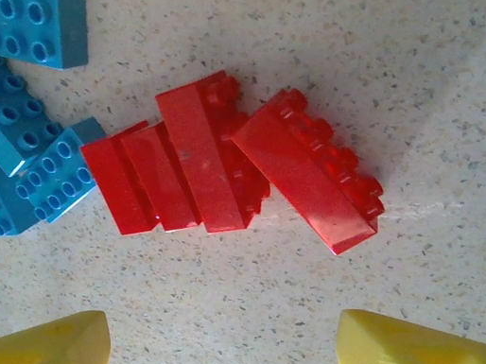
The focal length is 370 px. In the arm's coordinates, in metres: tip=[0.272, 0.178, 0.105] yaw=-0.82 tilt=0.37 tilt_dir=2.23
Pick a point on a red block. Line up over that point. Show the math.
Red block: pixel (287, 145)
Where the gripper would land: (294, 185)
Error right in the picture: about 0.001 m
Error up in the picture: about 0.029 m
Picture right, in the arm's axes = (cos(yaw), sin(yaw)) = (cos(-0.82), sin(-0.82)) = (0.682, -0.731)
Picture up, in the arm's axes = (-sin(yaw), cos(yaw)) = (0.731, 0.682)
Move = error right * picture right + error up * picture up = 0.001 * (0.682, -0.731) + 0.029 * (0.731, 0.682) = (0.022, 0.019) m
New position = tip + move = (0.272, 0.178) + (0.022, 0.019) = (0.294, 0.197) m
Distance to move = sqrt(0.022^2 + 0.019^2) = 0.029 m
Lined up already (within 0.02 m)? 0.029 >= 0.02, so no
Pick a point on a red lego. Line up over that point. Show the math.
Red lego: pixel (151, 153)
Where the gripper would land: (294, 185)
Error right in the picture: about -0.056 m
Error up in the picture: about 0.019 m
Picture right, in the arm's axes = (cos(yaw), sin(yaw)) = (cos(-0.82), sin(-0.82)) = (0.682, -0.731)
Picture up, in the arm's axes = (-sin(yaw), cos(yaw)) = (0.731, 0.682)
Move = error right * picture right + error up * picture up = -0.056 * (0.682, -0.731) + 0.019 * (0.731, 0.682) = (-0.024, 0.054) m
New position = tip + move = (0.272, 0.178) + (-0.024, 0.054) = (0.248, 0.232) m
Distance to move = sqrt((-0.024)^2 + 0.054^2) = 0.059 m
Lined up already (within 0.02 m)? 0.059 >= 0.02, so no
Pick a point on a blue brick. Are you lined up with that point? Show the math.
Blue brick: pixel (38, 26)
Where the gripper would land: (294, 185)
Error right in the picture: about -0.116 m
Error up in the picture: about 0.070 m
Picture right, in the arm's axes = (cos(yaw), sin(yaw)) = (cos(-0.82), sin(-0.82)) = (0.682, -0.731)
Picture up, in the arm's axes = (-sin(yaw), cos(yaw)) = (0.731, 0.682)
Move = error right * picture right + error up * picture up = -0.116 * (0.682, -0.731) + 0.070 * (0.731, 0.682) = (-0.028, 0.133) m
New position = tip + move = (0.272, 0.178) + (-0.028, 0.133) = (0.244, 0.311) m
Distance to move = sqrt((-0.028)^2 + 0.133^2) = 0.136 m
Lined up (within 0.02 m)? 0.136 >= 0.02, so no
